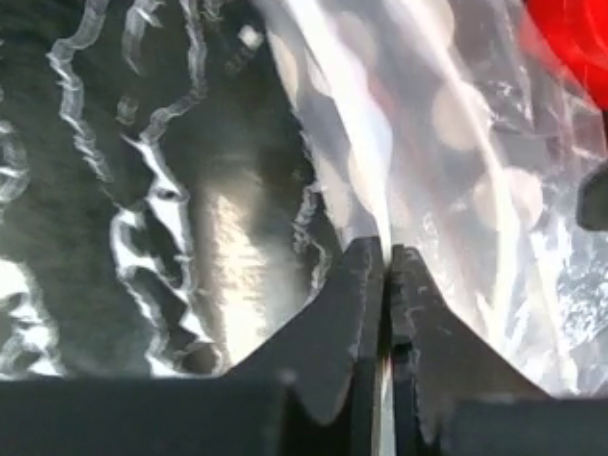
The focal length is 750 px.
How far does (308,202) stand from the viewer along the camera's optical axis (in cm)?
29.3

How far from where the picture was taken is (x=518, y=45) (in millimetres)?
293

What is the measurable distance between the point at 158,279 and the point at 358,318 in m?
0.185

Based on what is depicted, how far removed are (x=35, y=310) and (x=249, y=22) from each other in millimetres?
126

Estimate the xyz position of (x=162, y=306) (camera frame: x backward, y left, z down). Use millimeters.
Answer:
(-282, 50, 28)

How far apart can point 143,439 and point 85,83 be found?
0.250 metres

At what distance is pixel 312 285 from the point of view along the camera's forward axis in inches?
11.66

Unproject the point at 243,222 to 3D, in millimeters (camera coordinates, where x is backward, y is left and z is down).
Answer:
(-287, 22, -3)

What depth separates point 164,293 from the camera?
281 mm

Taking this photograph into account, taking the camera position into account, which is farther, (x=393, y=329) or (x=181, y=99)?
(x=181, y=99)

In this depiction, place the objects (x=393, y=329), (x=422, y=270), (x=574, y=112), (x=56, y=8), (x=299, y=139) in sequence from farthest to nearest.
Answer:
1. (x=574, y=112)
2. (x=299, y=139)
3. (x=56, y=8)
4. (x=422, y=270)
5. (x=393, y=329)

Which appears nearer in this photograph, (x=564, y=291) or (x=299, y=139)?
(x=299, y=139)

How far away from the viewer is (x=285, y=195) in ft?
0.952

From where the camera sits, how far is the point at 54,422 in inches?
1.42

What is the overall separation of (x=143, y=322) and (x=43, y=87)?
8.9cm

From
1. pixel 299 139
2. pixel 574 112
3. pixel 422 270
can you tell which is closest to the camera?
pixel 422 270

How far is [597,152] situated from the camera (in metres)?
0.317

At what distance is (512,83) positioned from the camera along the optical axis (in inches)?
11.52

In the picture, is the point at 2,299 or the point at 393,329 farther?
the point at 2,299

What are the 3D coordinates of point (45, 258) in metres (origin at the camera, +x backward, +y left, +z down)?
(-0.270, 0.087, 0.010)

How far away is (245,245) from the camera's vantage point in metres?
0.288

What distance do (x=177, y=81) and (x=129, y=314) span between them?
0.278 feet
